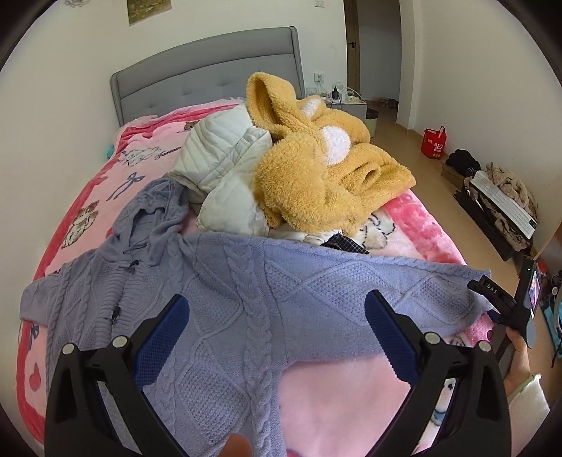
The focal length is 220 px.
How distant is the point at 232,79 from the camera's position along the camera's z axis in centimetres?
129.9

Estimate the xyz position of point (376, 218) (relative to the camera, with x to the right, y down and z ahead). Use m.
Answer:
(0.221, -0.036, 0.443)

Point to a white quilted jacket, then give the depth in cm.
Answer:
(221, 158), 43.2 cm

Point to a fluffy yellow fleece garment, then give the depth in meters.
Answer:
[316,158], 0.293 meters

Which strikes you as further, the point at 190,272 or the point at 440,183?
the point at 440,183

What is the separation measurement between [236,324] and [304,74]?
196.9 cm

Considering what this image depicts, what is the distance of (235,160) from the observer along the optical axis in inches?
16.73

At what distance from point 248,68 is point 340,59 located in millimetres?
873

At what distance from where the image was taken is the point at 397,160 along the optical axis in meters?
1.54

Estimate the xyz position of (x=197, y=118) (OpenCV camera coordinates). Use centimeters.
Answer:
(-49.7, -72.4, 113.7)

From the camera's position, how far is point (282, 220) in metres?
0.38

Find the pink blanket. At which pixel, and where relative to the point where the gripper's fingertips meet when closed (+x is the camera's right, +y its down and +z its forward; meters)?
[337, 397], offset (0.076, 0.171, 0.077)

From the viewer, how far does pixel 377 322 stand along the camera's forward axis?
3.62 inches

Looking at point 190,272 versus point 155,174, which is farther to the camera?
point 155,174

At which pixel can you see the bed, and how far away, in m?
[207,73], 1.236 m

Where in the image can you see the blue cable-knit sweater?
[245,302]

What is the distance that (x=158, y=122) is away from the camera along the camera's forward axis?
3.652 ft

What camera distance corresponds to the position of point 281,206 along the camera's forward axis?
297 millimetres

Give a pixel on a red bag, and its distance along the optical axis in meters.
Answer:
(433, 143), 1.456 meters

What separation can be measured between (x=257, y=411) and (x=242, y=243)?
0.23 metres

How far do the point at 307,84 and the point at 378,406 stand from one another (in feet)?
6.82

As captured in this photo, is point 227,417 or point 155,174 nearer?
point 227,417

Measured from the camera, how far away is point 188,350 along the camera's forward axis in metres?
0.26
